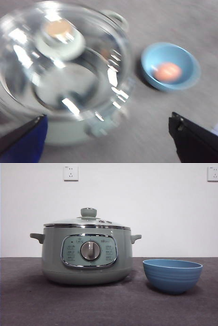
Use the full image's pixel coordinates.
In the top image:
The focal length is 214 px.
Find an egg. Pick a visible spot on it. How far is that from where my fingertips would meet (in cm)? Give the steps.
Where the fingertips would meet: at (109, 120), depth ≈ 13.3 cm
Egg: at (167, 71), depth ≈ 47.0 cm
Forward = object depth - fingertip depth = 47.0 - 13.3 = 33.7 cm
Right of the fingertips ≈ 12.7 cm
Down from the fingertips ≈ -3.9 cm
Straight-line distance = √(forward² + right² + down²) = √(33.7² + 12.7² + (-3.9)²) = 36.2 cm
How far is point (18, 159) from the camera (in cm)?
9.8
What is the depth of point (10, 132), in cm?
10.5
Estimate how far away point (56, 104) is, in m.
0.428
